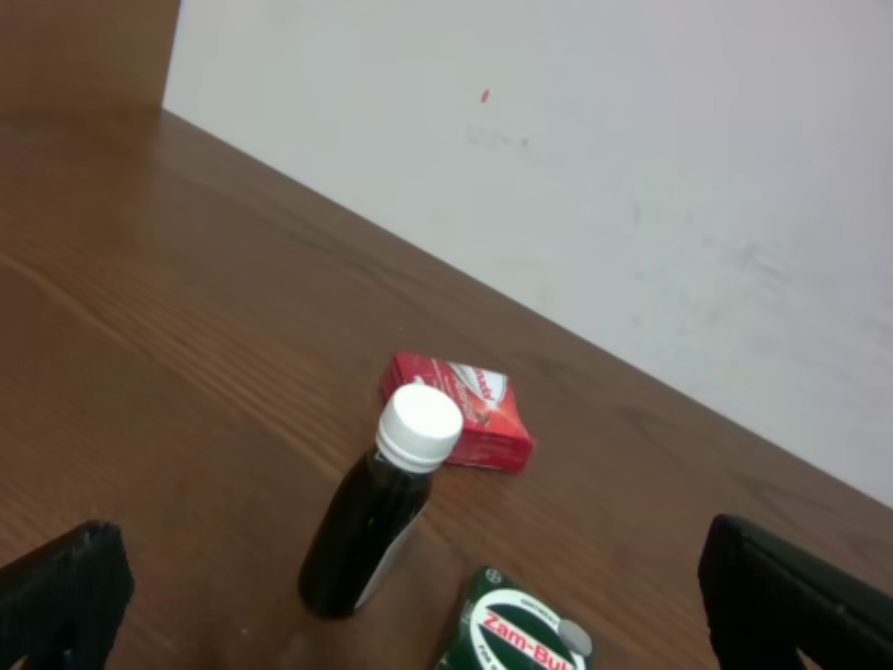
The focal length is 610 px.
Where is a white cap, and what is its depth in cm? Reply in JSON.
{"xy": [419, 430], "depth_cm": 21.7}
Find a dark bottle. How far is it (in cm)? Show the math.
Location: (382, 495)
Endpoints: (341, 482), (413, 522)
Apparent size = sqrt((413 - 341)^2 + (522 - 482)^2) = 82 px
True size: about 3.2 cm
Depth = focal length * true size / apparent size = 610 * 3.2 / 82 = 23.8 cm
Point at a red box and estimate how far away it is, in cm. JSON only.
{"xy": [497, 443], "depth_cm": 37.6}
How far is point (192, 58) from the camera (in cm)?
68.8
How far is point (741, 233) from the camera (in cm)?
53.4
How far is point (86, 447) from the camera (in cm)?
29.3
